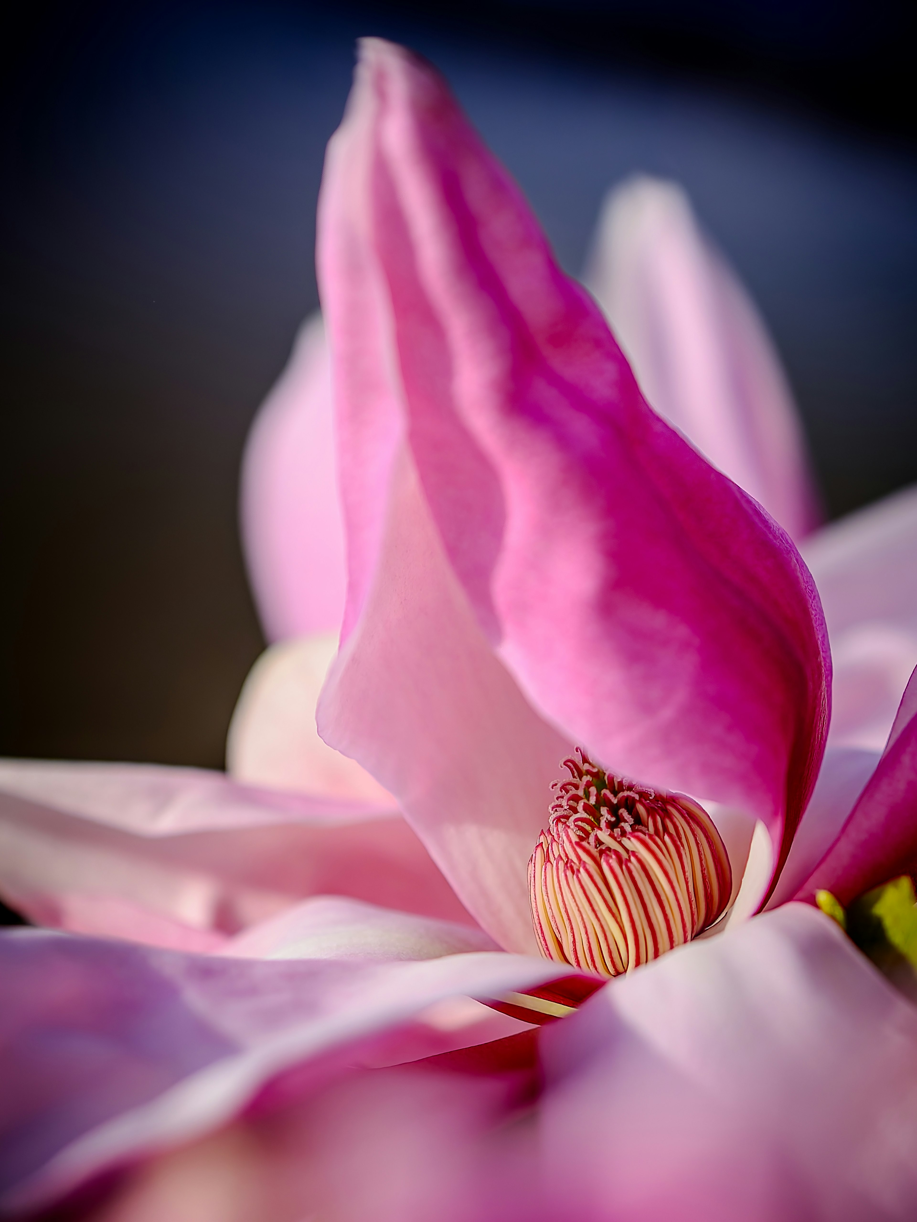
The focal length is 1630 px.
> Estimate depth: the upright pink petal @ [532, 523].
15.3 cm.
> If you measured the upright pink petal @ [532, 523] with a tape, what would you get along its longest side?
8.9 cm.
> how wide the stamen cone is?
2.2 cm.
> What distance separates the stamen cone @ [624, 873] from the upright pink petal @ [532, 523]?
4.7 cm.
